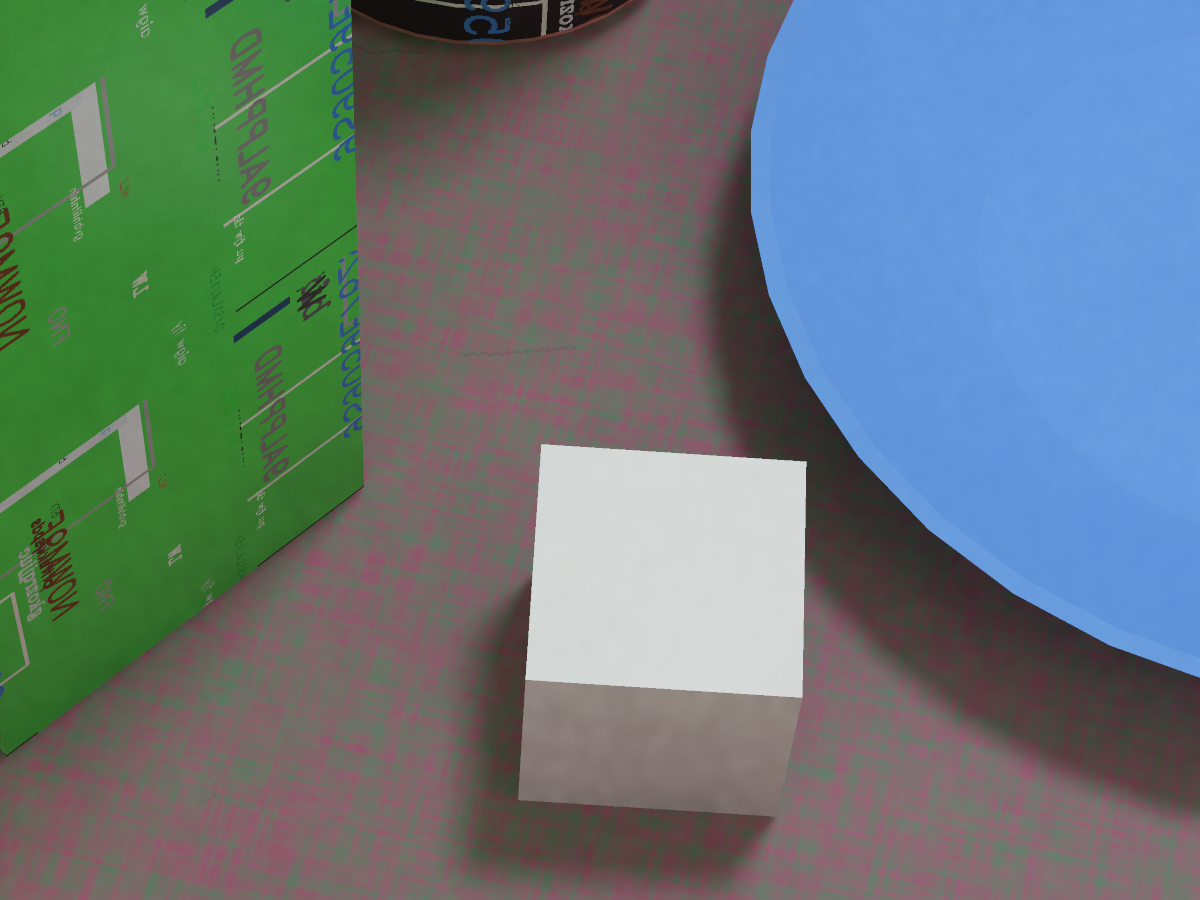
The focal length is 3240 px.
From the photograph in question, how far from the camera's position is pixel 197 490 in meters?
0.446

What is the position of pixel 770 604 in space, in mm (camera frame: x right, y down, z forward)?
(23, 21, 436)

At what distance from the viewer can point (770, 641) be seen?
0.433 metres

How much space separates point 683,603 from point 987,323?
0.091 m

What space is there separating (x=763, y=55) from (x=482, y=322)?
7.1 centimetres

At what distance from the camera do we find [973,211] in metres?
0.512

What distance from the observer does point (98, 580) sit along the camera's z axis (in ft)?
1.451

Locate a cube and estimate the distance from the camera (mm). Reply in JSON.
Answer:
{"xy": [664, 630], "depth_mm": 433}

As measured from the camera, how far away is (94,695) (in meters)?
0.465

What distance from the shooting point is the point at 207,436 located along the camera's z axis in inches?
17.21

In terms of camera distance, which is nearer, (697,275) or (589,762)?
(589,762)

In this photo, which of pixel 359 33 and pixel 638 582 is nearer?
pixel 638 582

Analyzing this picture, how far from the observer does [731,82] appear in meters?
0.529

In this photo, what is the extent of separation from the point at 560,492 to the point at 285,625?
0.176 ft

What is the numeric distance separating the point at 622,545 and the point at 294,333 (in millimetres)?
53

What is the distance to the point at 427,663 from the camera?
0.470 m

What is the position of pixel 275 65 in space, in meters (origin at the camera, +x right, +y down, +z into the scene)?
(-0.039, -0.046, 0.386)
